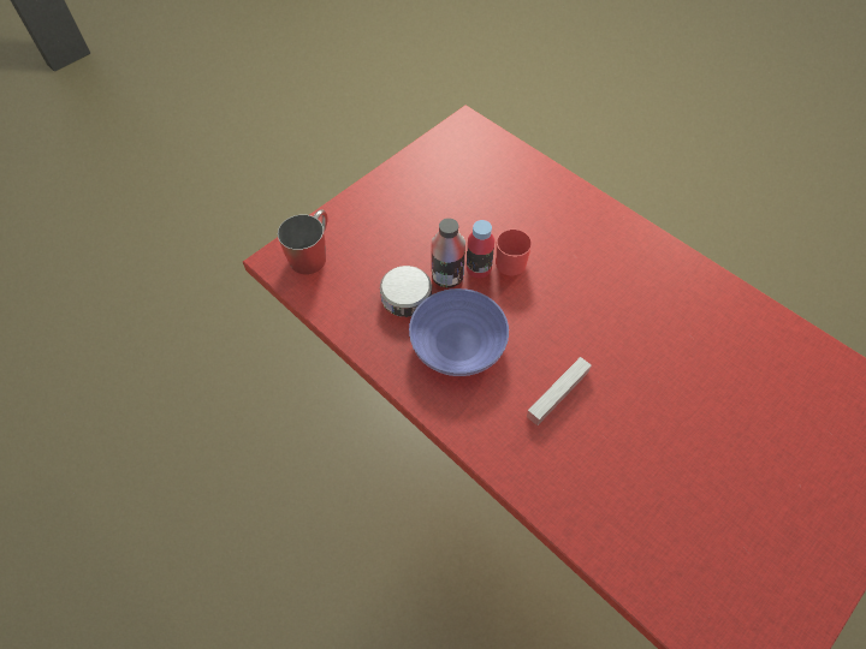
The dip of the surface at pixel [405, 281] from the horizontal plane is 0 degrees.
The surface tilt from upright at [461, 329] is 89 degrees.
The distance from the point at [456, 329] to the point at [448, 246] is 5 in.
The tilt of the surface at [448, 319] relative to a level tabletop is 21 degrees.
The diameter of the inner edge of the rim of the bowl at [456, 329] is 6 in.
